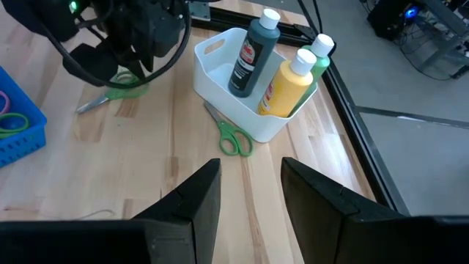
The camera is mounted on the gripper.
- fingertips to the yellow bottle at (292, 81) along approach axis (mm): 215
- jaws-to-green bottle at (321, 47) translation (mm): 116 to the right; 49 up; 267 forward
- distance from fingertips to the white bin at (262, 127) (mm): 274
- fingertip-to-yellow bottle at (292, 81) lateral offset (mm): 65 to the right
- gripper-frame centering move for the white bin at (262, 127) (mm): 36 to the right; 71 down
